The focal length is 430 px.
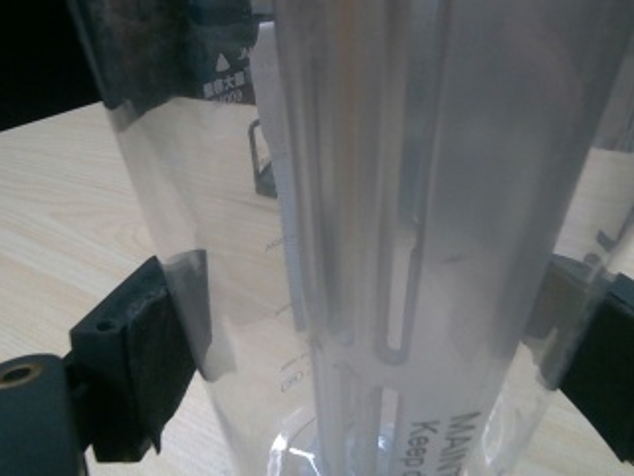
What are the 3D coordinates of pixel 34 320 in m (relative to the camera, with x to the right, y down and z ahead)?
(-0.163, 0.048, 0.251)

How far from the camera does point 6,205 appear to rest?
0.38 meters

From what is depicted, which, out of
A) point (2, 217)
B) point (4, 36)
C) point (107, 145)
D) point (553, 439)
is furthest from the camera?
point (4, 36)

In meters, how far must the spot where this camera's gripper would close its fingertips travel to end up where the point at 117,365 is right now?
0.06

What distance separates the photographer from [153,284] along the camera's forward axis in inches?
3.10

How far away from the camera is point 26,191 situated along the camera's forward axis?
401 millimetres

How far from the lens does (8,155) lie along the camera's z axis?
484 mm

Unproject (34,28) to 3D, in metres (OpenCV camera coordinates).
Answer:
(-0.509, -0.378, 0.785)

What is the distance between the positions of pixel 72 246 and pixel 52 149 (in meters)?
0.24

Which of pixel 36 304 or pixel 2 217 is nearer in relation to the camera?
pixel 36 304

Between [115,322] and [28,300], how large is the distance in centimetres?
24.8

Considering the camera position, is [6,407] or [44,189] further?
[44,189]

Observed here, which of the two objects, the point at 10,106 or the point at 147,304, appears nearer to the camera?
the point at 147,304

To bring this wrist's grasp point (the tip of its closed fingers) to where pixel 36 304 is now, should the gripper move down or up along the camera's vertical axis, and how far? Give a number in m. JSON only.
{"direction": "down", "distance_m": 0.034}

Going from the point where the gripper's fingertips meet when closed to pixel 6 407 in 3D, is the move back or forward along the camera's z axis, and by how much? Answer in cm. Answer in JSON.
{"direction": "back", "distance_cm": 5.8}

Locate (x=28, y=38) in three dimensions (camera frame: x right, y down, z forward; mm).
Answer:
(-517, -357, 780)

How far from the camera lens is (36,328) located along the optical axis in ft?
0.81

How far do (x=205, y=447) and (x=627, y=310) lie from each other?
6.46 inches

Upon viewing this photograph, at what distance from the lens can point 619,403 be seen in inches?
2.78

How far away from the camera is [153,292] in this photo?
0.249ft

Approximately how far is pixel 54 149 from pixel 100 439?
0.51 metres

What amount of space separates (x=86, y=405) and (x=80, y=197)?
368mm

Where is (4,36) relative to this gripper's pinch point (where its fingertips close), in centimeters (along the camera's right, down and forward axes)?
(-55.0, -35.4, 64.0)

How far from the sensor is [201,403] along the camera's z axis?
0.20 meters

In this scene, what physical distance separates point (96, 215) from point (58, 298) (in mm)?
105

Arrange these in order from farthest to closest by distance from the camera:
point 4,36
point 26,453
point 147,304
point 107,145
point 4,36 > point 107,145 > point 147,304 > point 26,453

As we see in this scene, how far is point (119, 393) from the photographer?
0.07 meters
